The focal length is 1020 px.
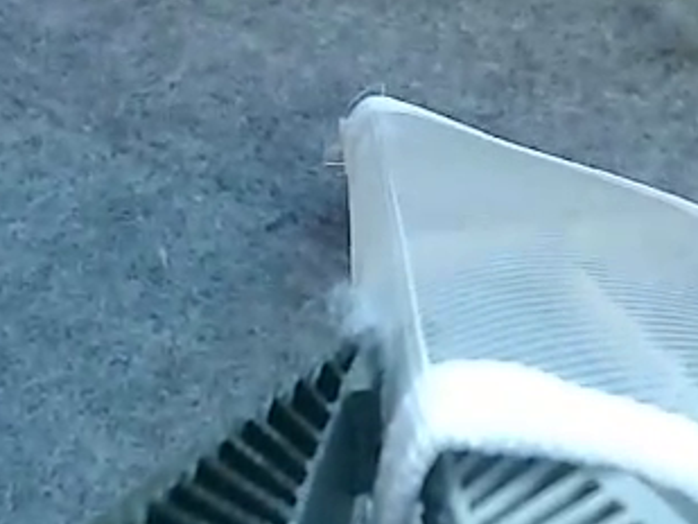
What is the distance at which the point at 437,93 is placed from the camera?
332mm

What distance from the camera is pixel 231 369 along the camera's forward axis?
0.972ft

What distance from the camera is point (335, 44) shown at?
343 mm

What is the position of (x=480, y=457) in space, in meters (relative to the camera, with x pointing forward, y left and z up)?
(0.111, -0.014, -0.021)

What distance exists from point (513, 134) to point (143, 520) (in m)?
0.244

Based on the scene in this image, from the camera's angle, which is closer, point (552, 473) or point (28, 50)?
point (552, 473)

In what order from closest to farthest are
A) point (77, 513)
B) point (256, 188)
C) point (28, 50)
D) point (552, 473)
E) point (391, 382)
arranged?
point (552, 473), point (391, 382), point (77, 513), point (256, 188), point (28, 50)

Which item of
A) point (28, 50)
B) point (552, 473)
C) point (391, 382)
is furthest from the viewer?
point (28, 50)

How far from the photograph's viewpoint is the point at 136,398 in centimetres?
29.5

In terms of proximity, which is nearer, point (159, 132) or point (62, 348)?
point (62, 348)

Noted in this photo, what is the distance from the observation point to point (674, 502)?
0.099m

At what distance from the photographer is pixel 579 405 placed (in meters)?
0.111

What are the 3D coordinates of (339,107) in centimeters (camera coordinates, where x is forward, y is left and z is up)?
(33.2, 0.3, 5.1)

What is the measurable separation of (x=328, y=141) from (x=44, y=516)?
0.137 metres

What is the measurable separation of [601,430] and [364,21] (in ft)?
0.850

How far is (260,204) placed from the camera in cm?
31.9

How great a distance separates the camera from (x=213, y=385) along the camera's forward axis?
0.295m

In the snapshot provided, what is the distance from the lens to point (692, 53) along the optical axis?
33.2 centimetres

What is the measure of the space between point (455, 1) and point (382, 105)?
5.0 centimetres

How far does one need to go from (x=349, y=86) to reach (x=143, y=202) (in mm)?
76

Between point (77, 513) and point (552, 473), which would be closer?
point (552, 473)

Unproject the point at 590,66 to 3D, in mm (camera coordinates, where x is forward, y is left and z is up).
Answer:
(332, -80, 65)

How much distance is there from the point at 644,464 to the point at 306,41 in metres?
0.260
